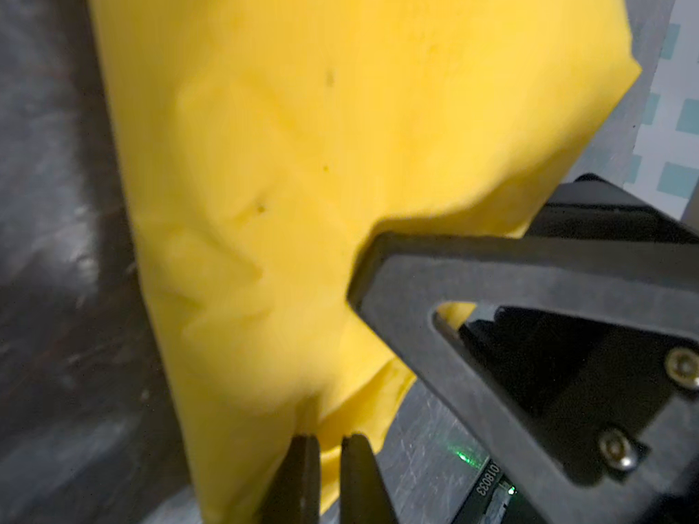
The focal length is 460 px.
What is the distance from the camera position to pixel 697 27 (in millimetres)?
407

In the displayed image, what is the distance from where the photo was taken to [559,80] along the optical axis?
3.60 inches

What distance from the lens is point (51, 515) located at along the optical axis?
7.4 cm

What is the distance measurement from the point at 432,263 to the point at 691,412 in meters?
0.055

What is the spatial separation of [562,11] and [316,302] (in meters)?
0.068

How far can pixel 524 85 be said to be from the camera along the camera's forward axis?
0.084 m

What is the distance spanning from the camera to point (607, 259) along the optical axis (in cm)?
8.8

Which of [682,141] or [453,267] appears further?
[682,141]

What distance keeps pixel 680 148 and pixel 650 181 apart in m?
0.040

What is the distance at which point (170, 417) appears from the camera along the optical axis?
87 millimetres

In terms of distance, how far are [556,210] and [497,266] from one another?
1.55 inches

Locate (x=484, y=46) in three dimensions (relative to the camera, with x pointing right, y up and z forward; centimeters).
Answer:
(2.2, 3.3, 7.2)

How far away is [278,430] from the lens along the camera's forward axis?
0.088 m

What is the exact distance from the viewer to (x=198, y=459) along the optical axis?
0.272 ft

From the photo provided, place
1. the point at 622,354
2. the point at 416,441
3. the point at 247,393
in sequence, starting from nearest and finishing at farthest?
the point at 247,393 → the point at 622,354 → the point at 416,441

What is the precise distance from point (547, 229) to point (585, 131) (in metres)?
0.023

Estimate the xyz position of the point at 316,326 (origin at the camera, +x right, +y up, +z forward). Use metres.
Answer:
(-0.006, -0.010, 0.084)

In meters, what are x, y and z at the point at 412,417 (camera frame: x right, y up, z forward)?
(0.024, -0.055, 0.189)

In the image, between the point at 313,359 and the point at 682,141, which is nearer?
the point at 313,359

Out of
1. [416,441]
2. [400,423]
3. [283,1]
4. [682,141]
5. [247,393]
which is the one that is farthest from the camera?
[682,141]

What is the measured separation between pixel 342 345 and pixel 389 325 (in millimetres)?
10

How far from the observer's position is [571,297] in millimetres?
86

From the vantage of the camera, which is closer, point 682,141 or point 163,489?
point 163,489
